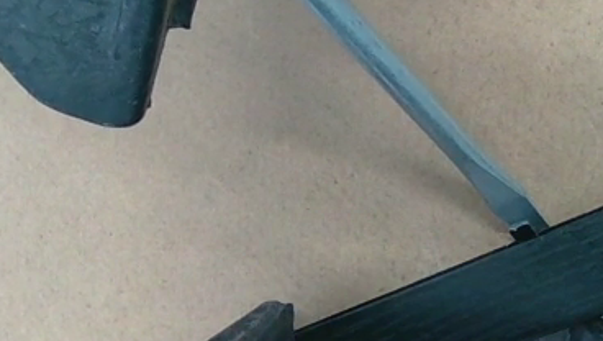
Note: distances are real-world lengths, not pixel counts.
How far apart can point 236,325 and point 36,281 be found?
0.087 m

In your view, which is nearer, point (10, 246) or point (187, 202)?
point (187, 202)

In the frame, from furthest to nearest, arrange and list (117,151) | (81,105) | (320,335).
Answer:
(117,151) → (320,335) → (81,105)

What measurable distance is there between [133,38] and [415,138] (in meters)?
0.075

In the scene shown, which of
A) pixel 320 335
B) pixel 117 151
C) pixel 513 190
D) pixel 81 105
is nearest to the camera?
pixel 81 105

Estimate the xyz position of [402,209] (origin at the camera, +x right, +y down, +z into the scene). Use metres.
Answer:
(0.022, 0.008, 0.154)

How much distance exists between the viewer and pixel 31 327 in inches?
7.95

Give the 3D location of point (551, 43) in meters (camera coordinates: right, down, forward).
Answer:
(0.052, -0.027, 0.143)

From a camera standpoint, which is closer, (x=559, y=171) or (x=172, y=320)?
(x=559, y=171)

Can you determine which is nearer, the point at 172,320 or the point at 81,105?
the point at 81,105

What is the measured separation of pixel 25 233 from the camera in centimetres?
20.4

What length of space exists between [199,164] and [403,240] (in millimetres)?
54

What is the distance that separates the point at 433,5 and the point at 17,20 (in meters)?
0.086

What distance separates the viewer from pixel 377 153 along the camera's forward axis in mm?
156

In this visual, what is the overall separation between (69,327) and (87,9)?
12.6 cm

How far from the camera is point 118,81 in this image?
3.79 inches

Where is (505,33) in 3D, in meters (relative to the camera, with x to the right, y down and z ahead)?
(0.043, -0.029, 0.146)

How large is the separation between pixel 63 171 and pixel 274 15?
0.234ft

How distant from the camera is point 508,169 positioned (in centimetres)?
14.5

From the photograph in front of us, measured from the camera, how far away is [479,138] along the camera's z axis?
0.481 ft

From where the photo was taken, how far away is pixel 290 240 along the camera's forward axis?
0.166 meters

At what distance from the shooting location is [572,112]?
0.142 m

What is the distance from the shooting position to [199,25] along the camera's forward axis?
0.179 metres
